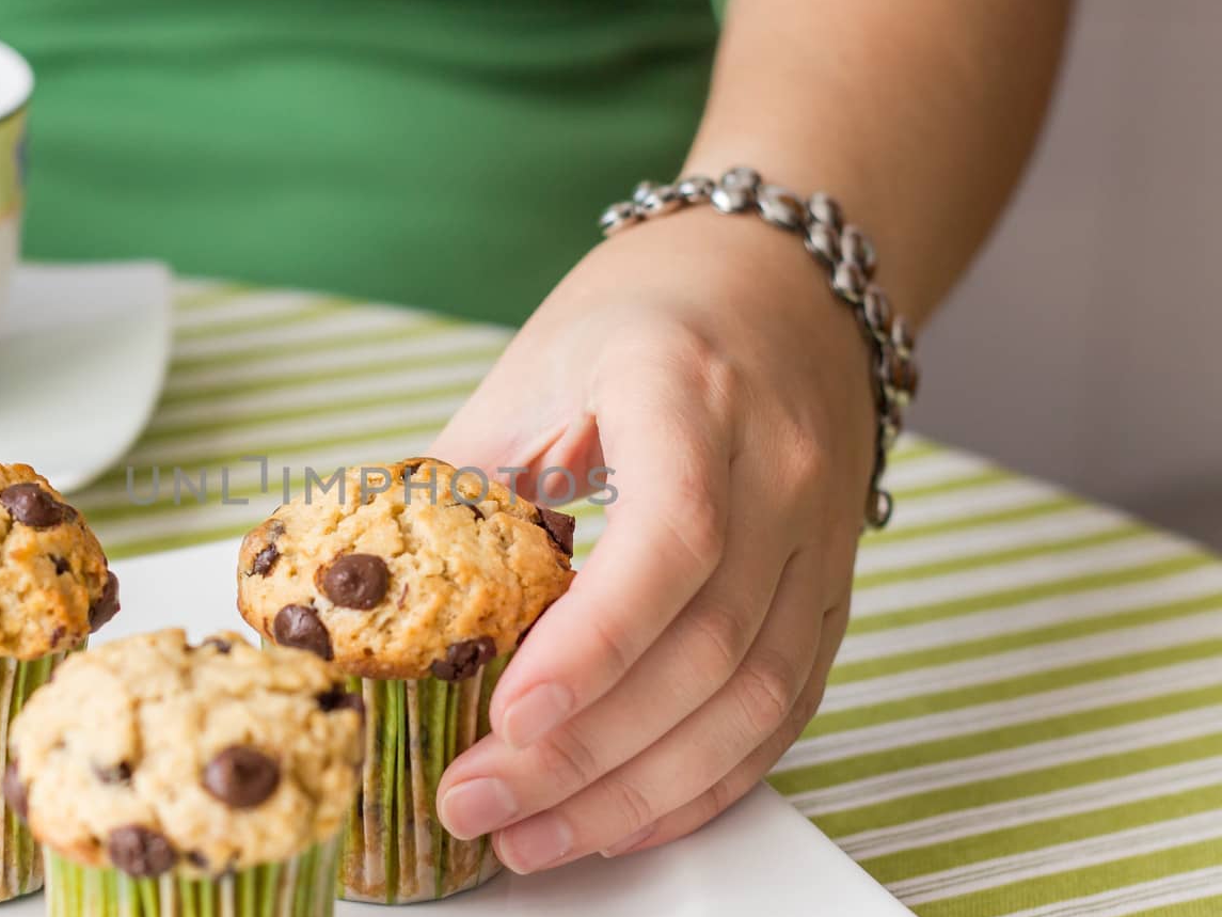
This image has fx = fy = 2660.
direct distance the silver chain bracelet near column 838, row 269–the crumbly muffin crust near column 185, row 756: 7.6 inches
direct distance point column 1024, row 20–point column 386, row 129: 7.1 inches
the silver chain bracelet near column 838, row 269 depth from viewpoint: 20.5 inches
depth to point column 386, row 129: 28.5 inches
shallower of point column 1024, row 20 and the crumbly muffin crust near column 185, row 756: The crumbly muffin crust near column 185, row 756
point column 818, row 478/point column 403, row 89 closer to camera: Point column 818, row 478
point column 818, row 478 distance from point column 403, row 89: 11.1 inches
